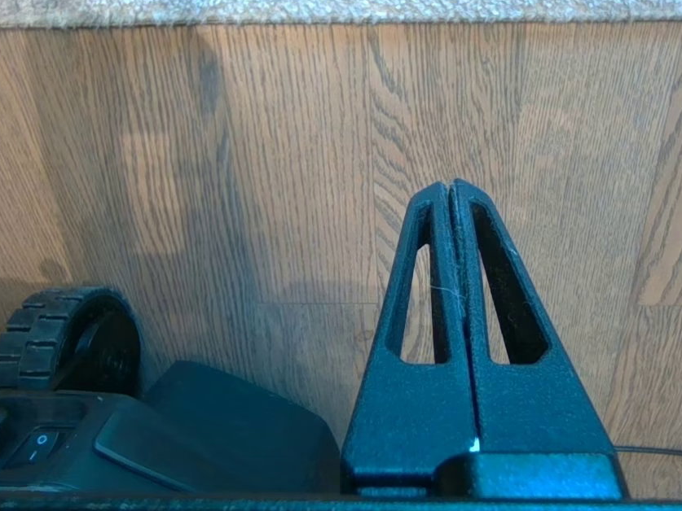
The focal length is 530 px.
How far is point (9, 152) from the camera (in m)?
0.472
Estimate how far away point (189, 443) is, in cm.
37.6
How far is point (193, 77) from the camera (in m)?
0.439
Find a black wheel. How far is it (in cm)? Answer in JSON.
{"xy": [69, 341], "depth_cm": 44.3}
